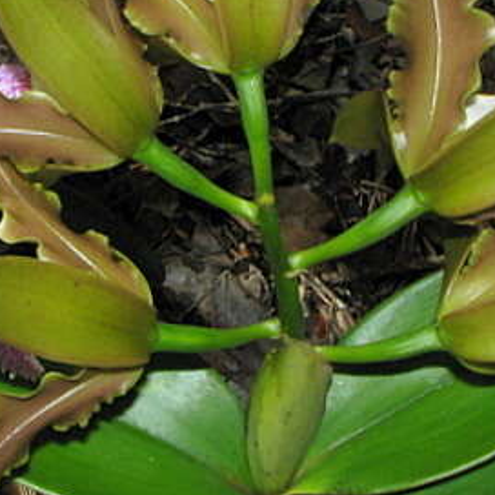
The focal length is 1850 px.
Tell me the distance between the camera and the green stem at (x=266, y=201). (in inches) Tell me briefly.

Approximately 12.4 inches.

